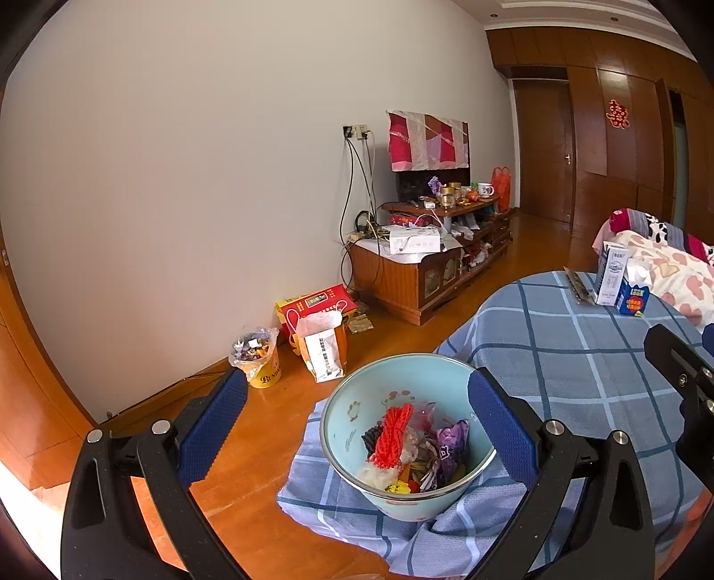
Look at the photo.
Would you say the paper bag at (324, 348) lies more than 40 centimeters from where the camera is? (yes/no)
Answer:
Yes.
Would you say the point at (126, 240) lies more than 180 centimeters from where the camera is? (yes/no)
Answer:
No.
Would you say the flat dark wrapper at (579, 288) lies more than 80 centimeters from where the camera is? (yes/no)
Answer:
No.
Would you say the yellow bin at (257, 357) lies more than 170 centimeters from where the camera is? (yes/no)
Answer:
No.
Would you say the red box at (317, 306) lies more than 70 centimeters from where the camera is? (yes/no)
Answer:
Yes.
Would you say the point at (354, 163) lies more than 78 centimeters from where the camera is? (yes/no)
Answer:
Yes.
